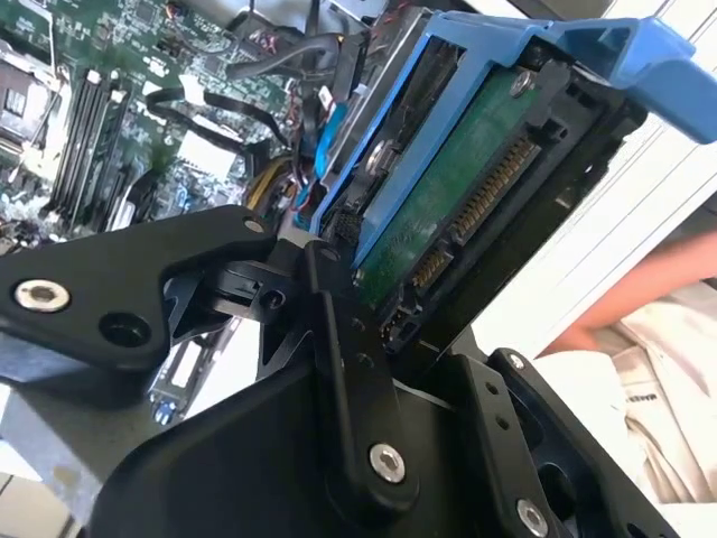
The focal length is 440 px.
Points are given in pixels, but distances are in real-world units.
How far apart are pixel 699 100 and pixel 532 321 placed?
1.604 ft

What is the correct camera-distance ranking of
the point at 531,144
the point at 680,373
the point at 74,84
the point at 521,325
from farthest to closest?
the point at 680,373
the point at 521,325
the point at 74,84
the point at 531,144

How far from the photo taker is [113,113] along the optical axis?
36.1cm

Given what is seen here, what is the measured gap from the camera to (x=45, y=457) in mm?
62

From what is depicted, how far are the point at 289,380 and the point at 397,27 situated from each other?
9.93 inches

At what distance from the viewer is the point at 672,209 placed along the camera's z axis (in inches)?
17.74

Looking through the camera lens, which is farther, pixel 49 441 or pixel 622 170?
pixel 622 170

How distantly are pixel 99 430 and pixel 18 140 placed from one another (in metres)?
0.435

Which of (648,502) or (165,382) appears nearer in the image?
(648,502)

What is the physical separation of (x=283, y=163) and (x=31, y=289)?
286mm

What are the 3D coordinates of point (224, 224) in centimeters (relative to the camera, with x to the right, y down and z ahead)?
(-3.1, -1.0, 10.3)

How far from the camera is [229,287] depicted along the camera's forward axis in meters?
0.103

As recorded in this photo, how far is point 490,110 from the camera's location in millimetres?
98

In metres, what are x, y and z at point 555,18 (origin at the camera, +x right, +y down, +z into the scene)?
(0.095, -0.121, 0.212)

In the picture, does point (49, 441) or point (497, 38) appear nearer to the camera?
point (49, 441)

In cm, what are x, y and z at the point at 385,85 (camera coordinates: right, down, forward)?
(1.6, -10.3, 24.8)

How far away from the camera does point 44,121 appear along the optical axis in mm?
376

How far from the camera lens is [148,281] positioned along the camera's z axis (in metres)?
0.076

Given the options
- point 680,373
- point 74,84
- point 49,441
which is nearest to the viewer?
point 49,441

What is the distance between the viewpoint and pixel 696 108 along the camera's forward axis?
71mm

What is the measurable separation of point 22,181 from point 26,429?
1.440 feet

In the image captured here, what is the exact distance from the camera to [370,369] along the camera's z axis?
8.1 centimetres

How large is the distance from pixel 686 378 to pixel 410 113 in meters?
0.627
